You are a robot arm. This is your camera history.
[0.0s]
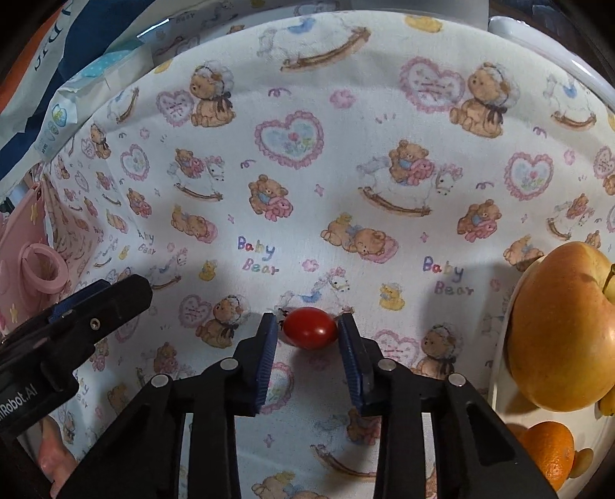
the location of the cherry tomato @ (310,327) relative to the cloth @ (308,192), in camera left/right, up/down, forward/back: 1 millimetre right, 71 millimetres down and 19 millimetres back
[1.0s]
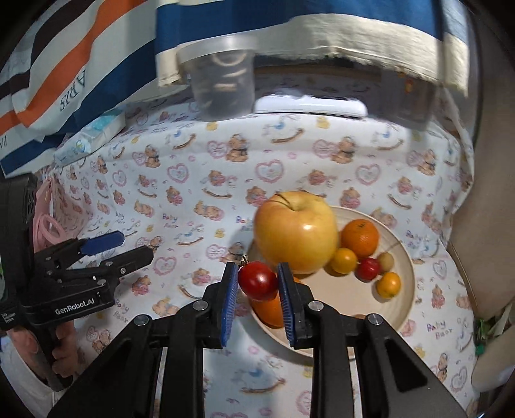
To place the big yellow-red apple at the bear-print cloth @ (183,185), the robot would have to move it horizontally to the left in the image.
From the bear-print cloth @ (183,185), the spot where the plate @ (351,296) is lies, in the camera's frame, 210 millimetres right, 132 millimetres down and 97 millimetres back.
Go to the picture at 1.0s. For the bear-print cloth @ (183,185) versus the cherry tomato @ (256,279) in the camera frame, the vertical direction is up.
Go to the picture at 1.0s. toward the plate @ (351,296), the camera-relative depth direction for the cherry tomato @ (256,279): farther
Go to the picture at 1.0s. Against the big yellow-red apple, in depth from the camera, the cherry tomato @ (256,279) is closer.
